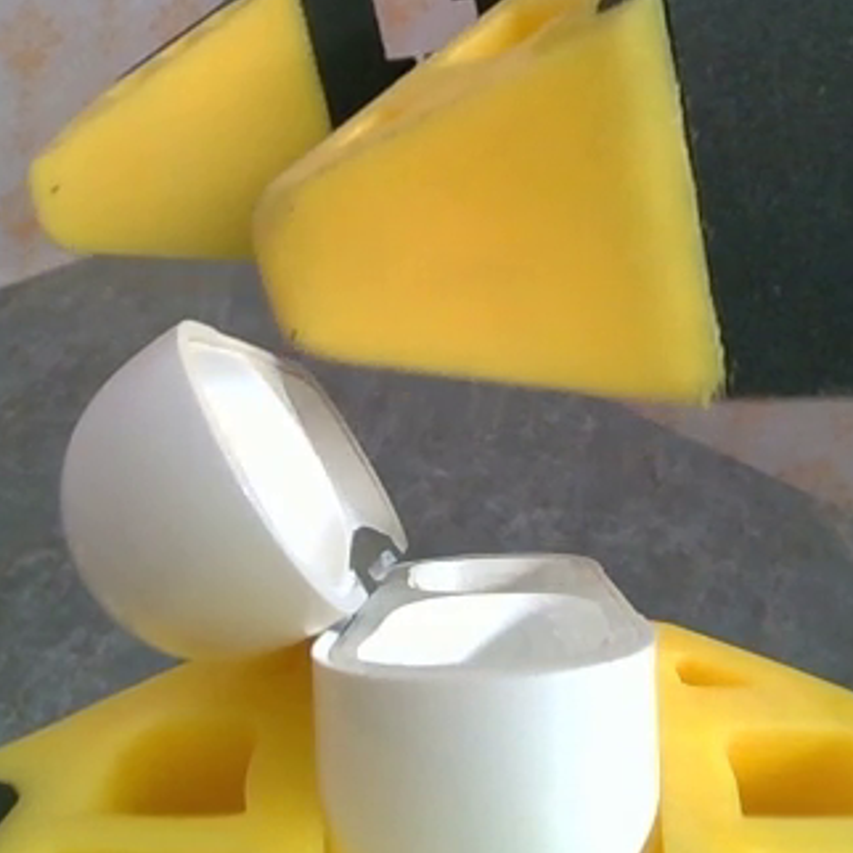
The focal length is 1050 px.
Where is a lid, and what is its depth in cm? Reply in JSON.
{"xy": [226, 512], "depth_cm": 6.6}
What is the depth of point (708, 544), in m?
0.63
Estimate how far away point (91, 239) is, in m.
0.17
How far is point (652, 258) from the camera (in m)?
0.08
